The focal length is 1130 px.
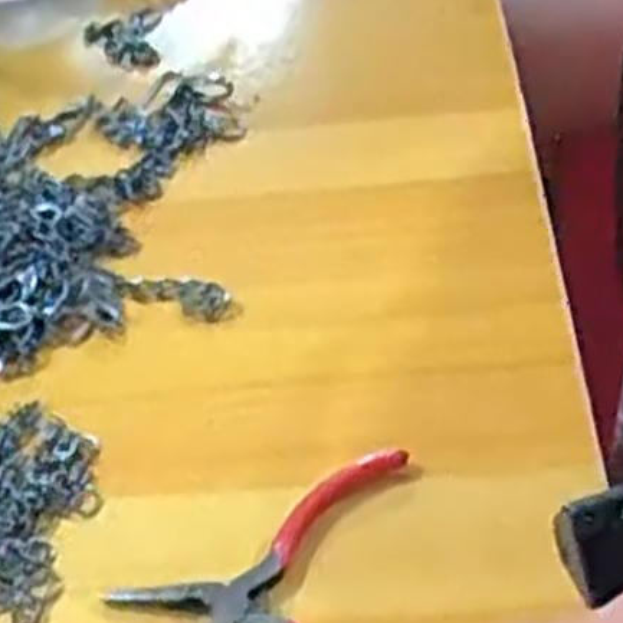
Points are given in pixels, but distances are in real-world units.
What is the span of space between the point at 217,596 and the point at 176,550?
0.027 m

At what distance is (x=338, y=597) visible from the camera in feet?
1.248

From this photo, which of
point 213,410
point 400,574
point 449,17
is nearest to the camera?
point 400,574

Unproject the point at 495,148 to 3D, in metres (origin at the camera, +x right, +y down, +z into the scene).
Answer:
(0.084, -0.074, 0.513)

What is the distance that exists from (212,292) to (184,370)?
0.039 meters

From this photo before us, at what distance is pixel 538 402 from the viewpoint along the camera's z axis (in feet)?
1.402

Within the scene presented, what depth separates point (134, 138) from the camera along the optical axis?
1.822 ft

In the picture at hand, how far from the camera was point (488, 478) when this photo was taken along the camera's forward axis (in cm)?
40.9

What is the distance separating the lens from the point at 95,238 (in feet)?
1.658

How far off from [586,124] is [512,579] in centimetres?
48.5

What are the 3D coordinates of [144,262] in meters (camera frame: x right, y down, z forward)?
(-0.072, -0.021, 0.495)

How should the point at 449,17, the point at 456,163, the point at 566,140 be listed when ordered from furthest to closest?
1. the point at 566,140
2. the point at 449,17
3. the point at 456,163

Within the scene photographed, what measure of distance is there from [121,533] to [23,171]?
21.1 centimetres

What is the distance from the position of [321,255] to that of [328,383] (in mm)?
71

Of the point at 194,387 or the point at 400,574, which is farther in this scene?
the point at 194,387

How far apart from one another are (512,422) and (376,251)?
10.5 cm

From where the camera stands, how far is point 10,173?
0.545 meters

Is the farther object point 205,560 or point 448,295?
point 448,295

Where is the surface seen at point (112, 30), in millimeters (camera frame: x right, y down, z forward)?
(-108, -153, 617)

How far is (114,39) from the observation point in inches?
24.16

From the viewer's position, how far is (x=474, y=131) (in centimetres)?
52.1

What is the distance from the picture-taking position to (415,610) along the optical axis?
1.245 ft

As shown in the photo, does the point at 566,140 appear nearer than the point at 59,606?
No
